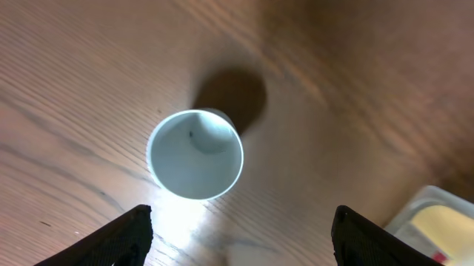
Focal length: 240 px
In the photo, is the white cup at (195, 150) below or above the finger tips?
Above
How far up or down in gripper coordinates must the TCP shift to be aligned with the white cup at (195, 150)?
Down by 6.1 cm
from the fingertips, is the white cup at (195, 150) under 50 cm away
Yes
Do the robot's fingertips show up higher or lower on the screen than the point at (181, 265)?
Higher
